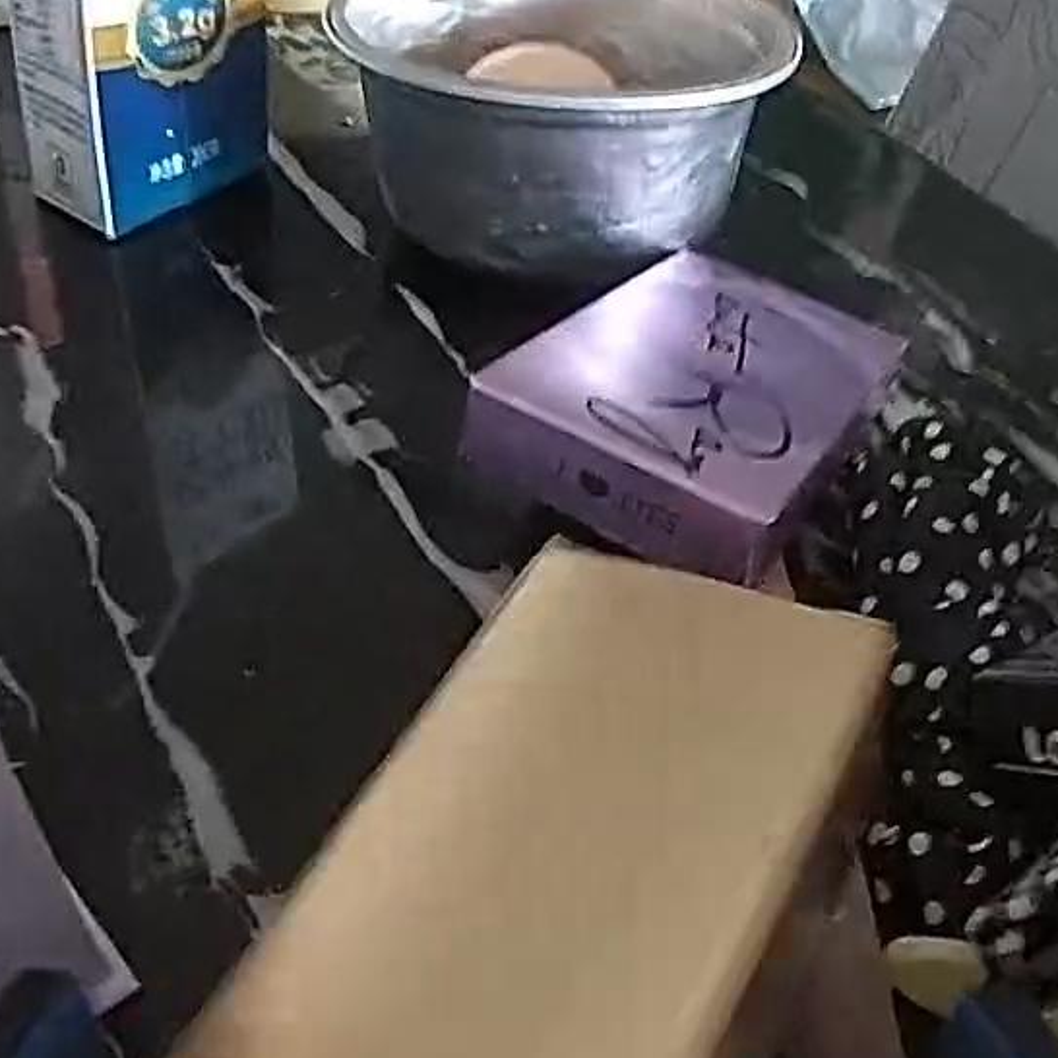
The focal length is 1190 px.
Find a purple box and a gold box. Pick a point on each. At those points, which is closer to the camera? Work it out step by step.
Purple box: pixel (686, 413), depth ≈ 18.0 cm
Gold box: pixel (572, 900), depth ≈ 11.0 cm
Comparison: 11.0 < 18.0
Closer: gold box
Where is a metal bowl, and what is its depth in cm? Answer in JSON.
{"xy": [564, 121], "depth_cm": 19.9}
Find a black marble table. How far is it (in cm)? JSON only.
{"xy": [167, 586], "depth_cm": 18.9}
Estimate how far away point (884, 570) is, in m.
0.18
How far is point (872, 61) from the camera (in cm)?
147.9
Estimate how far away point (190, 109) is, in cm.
24.2
